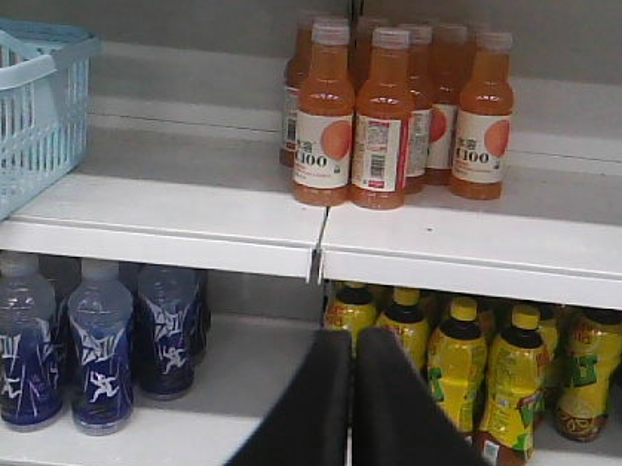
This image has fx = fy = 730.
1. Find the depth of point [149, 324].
The distance from the camera to point [149, 324] is 94.1 cm.
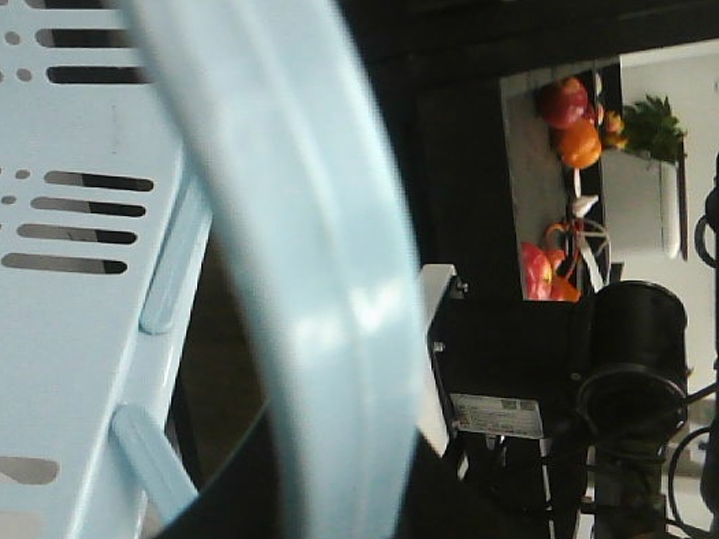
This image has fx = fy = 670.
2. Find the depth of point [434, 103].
The distance from the camera to point [434, 103] is 83.6 cm.
